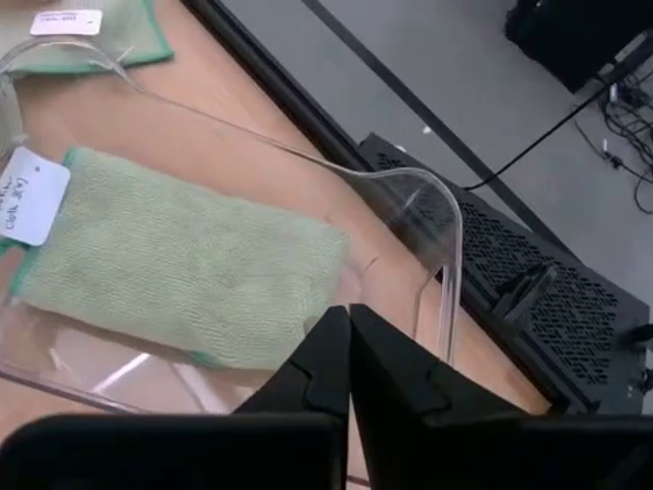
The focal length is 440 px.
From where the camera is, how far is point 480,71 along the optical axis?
1966 mm

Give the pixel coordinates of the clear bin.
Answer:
[416,192]

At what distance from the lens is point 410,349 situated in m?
0.08

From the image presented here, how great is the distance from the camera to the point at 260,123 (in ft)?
1.23

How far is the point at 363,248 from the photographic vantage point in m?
0.35

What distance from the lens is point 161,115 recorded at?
34.7 cm

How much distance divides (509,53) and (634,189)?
0.81 metres

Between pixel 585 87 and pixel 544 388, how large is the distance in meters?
2.24

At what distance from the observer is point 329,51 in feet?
5.69

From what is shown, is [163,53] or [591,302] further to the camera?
[591,302]

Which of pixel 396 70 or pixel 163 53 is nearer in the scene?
pixel 163 53

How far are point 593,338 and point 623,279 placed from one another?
3.621 ft

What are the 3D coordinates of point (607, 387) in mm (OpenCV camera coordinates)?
(441, 224, 712)

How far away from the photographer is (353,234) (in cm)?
35.3

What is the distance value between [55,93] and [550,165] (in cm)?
186.5

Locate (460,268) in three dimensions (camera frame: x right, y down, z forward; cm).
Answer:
(10.4, 1.9, 35.0)

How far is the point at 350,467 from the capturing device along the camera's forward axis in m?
0.27

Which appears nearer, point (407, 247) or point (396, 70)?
point (407, 247)
